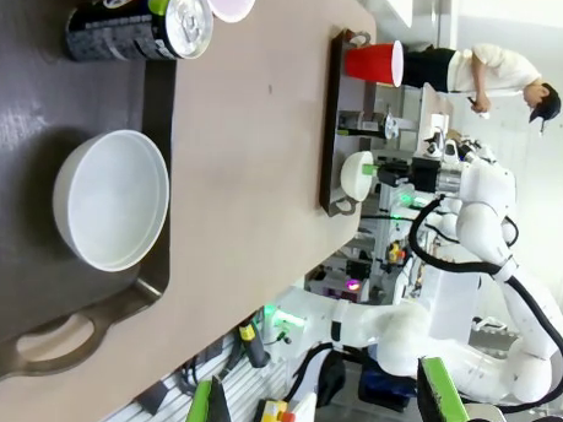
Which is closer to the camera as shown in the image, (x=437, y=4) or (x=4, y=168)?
(x=4, y=168)

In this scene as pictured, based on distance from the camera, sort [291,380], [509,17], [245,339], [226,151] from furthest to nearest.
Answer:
[509,17] > [291,380] > [245,339] > [226,151]

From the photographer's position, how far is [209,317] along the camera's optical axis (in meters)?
0.595

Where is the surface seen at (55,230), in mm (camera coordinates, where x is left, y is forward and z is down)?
(190, 341, 16)

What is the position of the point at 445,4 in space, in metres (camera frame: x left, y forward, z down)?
(-1.448, 3.487, -1.853)

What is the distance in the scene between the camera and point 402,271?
269.4 cm

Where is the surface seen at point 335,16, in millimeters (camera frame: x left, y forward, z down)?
(-104, 823, -387)

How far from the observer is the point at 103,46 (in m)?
0.290

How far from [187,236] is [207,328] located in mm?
154

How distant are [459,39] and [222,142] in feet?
14.146

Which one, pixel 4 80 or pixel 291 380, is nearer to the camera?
pixel 4 80

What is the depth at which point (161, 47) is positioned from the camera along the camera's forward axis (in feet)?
0.890

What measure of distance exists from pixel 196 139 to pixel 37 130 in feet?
0.729

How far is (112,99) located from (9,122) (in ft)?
0.361

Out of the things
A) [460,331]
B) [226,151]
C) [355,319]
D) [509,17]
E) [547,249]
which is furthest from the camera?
[547,249]

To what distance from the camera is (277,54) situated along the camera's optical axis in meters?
0.646

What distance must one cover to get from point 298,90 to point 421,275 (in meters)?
2.385

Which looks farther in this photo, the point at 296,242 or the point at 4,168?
the point at 296,242

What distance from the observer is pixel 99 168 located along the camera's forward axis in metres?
0.364

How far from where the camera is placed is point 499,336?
12.876ft

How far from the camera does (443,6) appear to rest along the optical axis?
11.490 ft

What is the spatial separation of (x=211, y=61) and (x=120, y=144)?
0.199m

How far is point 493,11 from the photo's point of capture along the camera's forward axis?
3334 millimetres
